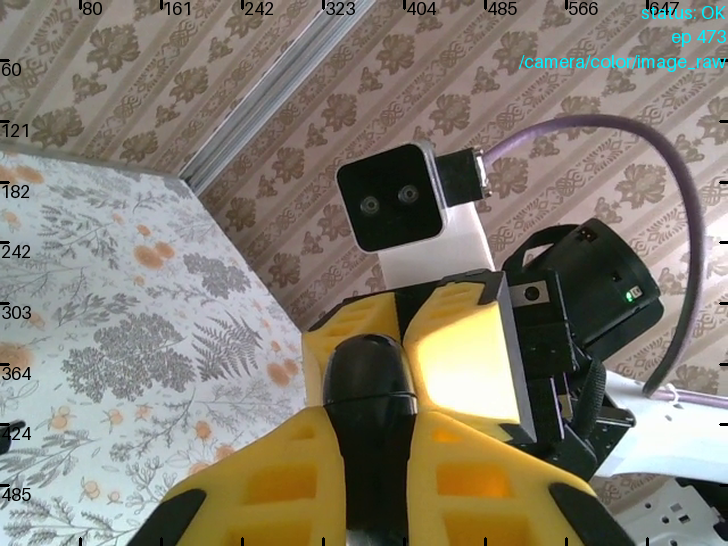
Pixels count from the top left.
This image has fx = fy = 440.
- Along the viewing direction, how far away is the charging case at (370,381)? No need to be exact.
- around 4 in
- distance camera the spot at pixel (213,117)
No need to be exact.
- around 31 in
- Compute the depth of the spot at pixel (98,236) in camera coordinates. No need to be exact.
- around 21 in
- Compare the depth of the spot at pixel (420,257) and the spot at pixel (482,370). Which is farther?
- the spot at pixel (420,257)
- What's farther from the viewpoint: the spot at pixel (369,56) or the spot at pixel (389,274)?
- the spot at pixel (369,56)
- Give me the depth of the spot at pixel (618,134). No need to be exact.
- around 26 in
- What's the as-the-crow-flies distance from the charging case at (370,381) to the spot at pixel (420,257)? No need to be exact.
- around 5 in
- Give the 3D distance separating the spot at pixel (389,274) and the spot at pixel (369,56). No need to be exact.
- around 26 in
